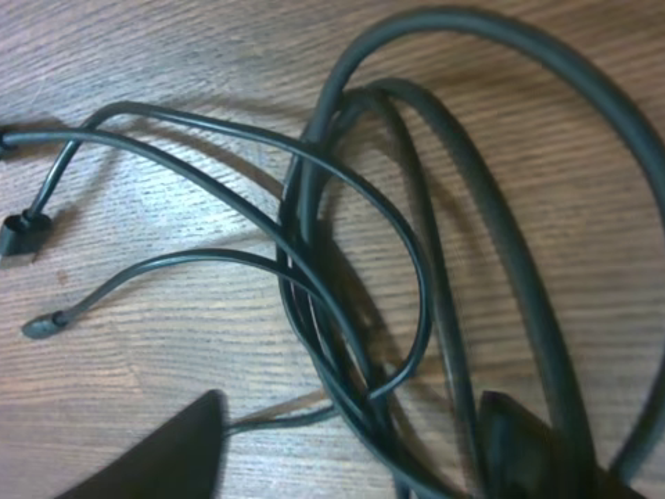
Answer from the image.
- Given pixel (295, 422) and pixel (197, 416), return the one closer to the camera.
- pixel (197, 416)
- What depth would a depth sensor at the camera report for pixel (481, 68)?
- 0.106 m
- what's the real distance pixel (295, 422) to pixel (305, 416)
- 0.005 m
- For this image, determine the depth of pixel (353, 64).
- 0.117 m
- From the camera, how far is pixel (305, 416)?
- 0.150 m
